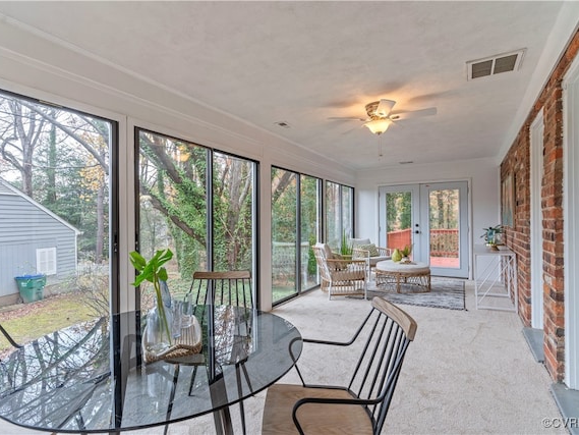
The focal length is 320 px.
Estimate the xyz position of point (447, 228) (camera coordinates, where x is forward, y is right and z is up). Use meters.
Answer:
(6.65, 3.26, -0.23)

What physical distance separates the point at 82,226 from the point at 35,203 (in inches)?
12.8

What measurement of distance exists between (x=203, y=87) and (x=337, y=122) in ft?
5.49

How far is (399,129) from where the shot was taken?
13.5 feet

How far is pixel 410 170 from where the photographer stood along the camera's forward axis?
6.89m

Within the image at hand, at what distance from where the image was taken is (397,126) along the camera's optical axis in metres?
3.99

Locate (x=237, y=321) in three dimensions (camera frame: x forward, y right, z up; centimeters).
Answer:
(181, -30, -60)

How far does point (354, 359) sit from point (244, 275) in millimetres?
1237

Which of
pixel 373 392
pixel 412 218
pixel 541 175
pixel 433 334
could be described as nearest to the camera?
pixel 373 392

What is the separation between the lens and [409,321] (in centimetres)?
131

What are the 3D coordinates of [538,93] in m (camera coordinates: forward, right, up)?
(2.69, 2.07, 1.03)

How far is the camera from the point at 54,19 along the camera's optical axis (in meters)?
1.77

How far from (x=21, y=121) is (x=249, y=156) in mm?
2254

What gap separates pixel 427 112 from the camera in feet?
9.98

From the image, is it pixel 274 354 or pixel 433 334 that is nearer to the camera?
pixel 274 354

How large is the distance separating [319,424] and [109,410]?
79 centimetres

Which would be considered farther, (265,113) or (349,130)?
(349,130)

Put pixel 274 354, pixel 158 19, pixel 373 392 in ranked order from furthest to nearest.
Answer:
1. pixel 373 392
2. pixel 158 19
3. pixel 274 354

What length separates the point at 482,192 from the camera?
6.27m

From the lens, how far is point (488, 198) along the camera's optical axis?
6.23 m

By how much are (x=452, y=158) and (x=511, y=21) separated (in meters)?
4.61

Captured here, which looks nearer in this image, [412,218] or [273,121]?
[273,121]

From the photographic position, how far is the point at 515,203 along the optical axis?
427cm
